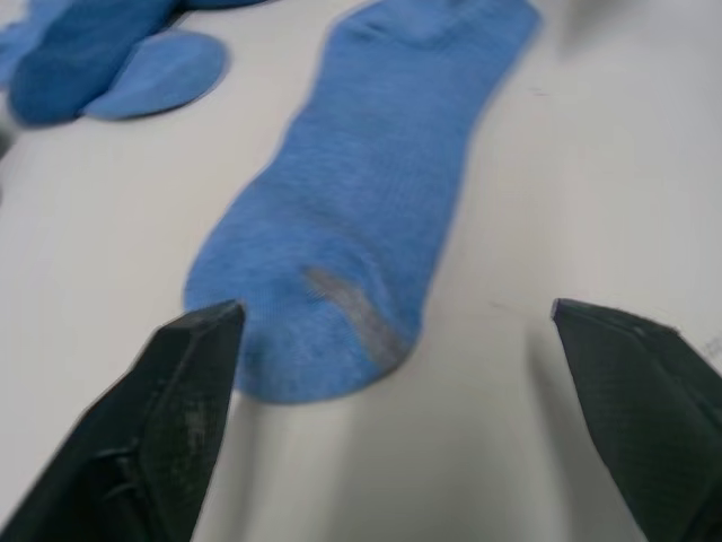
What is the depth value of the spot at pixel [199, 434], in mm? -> 71 mm.
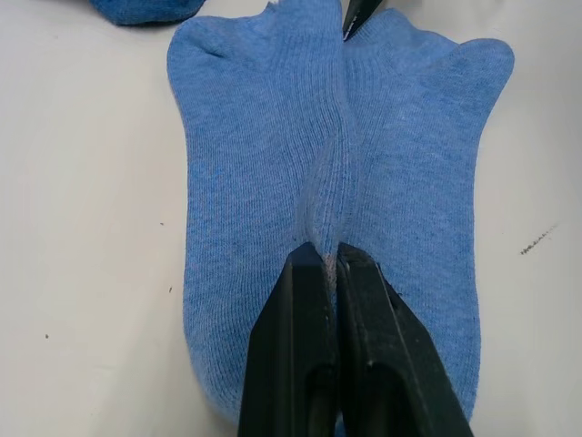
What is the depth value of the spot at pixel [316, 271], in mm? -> 74 mm.
